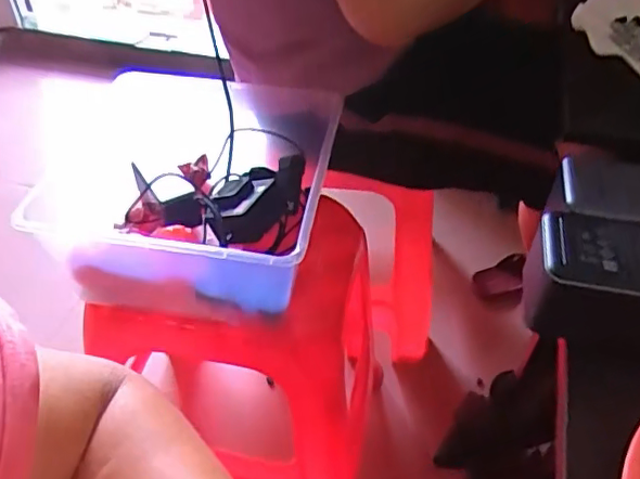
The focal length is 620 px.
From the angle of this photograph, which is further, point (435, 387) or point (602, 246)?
point (435, 387)

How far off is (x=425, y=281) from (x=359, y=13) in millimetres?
518

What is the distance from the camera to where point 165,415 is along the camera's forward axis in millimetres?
311

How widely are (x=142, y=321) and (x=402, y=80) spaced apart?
51.5 cm

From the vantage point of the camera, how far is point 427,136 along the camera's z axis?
83.5 centimetres

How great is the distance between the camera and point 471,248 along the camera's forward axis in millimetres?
1726

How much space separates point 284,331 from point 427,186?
0.365 metres

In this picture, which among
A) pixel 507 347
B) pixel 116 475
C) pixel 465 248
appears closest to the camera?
pixel 116 475

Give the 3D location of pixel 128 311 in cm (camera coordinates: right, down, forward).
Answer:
(-22.4, 8.4, 71.5)

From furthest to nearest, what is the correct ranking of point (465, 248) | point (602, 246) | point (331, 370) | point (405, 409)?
1. point (465, 248)
2. point (405, 409)
3. point (331, 370)
4. point (602, 246)

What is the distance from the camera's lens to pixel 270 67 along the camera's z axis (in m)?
0.824

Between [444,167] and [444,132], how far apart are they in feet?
0.285

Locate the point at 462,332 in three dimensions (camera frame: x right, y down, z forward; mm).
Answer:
(309, 201, 1347)

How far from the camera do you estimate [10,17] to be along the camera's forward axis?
1858mm

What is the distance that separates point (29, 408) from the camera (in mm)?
244

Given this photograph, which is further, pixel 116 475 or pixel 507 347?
pixel 507 347

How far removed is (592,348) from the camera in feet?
1.127

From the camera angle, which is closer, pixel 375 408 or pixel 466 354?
pixel 375 408

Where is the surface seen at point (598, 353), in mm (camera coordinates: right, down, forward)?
(153, 63, 344)

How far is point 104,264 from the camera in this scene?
628 mm

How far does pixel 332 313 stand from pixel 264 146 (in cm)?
25.2

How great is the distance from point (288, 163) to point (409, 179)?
0.212 meters

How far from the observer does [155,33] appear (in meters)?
2.008
